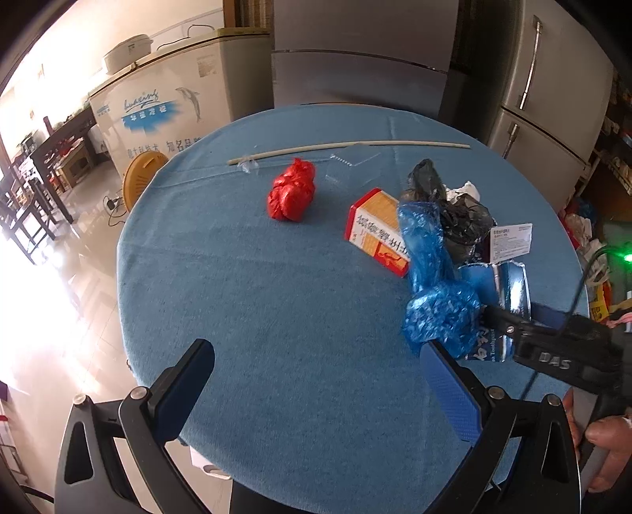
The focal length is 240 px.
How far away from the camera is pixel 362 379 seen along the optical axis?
18.8 centimetres

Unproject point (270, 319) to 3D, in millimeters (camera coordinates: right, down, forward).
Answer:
(-42, 44, 219)

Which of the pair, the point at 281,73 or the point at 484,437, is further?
the point at 281,73

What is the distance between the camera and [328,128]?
1.517 feet

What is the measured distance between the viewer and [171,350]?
196 mm

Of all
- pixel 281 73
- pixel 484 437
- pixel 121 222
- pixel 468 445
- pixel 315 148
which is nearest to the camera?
pixel 484 437

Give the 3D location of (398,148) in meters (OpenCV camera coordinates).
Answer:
(0.163, -0.243, 0.417)

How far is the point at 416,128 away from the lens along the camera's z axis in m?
0.50

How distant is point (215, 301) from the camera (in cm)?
22.8

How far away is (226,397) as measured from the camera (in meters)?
0.18

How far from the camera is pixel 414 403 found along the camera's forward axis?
0.569ft

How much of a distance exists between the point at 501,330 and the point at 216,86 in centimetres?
113.3

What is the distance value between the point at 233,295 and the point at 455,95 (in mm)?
1528

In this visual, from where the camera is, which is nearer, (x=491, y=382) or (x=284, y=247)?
(x=491, y=382)

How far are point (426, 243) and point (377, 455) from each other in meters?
0.18

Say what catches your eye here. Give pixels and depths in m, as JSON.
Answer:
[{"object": "blue bag", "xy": [439, 320], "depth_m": 0.162}, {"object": "blue cloth", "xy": [277, 316], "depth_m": 0.221}, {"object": "orange-red box", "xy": [375, 229], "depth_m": 0.236}, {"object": "red crumpled bag", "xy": [292, 194], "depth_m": 0.262}, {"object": "long pale stick", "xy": [345, 144], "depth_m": 0.410}, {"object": "white chest freezer", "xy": [166, 115], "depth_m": 0.832}]

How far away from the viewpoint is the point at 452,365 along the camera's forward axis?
80 mm

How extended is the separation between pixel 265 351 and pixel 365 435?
0.11 meters
